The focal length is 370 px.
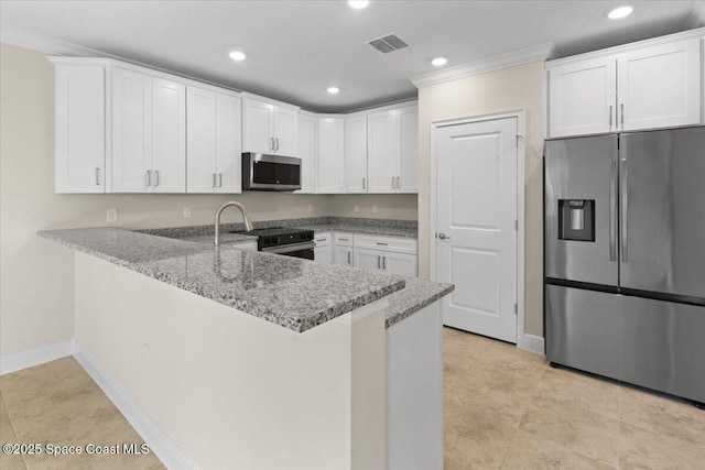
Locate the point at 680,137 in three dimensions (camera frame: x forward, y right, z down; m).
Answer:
(2.33, 2.09, -0.63)

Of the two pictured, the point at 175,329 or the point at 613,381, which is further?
the point at 613,381

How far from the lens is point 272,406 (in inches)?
49.9

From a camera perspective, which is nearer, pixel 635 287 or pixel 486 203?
pixel 635 287

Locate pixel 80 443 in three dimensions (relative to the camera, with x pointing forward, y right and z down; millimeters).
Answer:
(2000, -1487, 1140)

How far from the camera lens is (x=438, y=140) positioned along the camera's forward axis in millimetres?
3682

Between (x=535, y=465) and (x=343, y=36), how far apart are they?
9.99 ft

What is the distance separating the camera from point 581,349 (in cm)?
275

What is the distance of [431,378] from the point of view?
4.82 feet

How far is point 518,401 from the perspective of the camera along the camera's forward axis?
2395 millimetres

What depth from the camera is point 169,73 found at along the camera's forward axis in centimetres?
353

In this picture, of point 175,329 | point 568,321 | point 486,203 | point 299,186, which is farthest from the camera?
point 299,186

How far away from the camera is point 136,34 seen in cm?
277

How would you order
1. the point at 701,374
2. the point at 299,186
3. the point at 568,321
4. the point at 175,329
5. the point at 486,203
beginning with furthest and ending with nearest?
the point at 299,186, the point at 486,203, the point at 568,321, the point at 701,374, the point at 175,329

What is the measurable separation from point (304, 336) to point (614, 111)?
299 cm

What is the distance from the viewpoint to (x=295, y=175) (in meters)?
4.42

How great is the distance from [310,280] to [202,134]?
3020mm

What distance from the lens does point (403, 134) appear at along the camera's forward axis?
14.3 ft

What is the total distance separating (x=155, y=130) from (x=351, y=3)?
2.02 meters

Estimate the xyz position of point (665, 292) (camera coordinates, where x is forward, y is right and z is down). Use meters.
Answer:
(2.42, 2.07, 0.38)

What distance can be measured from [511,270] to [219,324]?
2.68 m

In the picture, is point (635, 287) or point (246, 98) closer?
point (635, 287)

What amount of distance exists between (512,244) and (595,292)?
759mm
